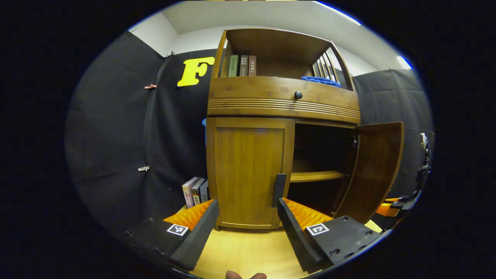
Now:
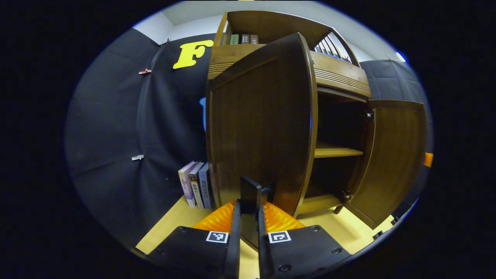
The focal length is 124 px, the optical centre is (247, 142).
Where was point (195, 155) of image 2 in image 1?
[198, 171]
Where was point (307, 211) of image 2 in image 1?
hidden
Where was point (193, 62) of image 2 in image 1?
[196, 81]
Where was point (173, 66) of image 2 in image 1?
[178, 84]
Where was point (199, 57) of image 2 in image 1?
[202, 75]
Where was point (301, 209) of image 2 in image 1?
hidden
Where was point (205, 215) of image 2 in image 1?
hidden
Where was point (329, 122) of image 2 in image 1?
[322, 144]
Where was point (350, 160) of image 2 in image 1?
[336, 181]
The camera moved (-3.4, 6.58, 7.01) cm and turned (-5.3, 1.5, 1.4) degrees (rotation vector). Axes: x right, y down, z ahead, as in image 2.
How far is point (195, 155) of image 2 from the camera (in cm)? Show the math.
Match in image 1: (198, 171)
Lens distortion: too large to triangulate
Depth ≈ 79.2 cm
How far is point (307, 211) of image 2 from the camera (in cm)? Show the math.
Match in image 1: hidden, so can't triangulate
Depth ≈ 38.6 cm
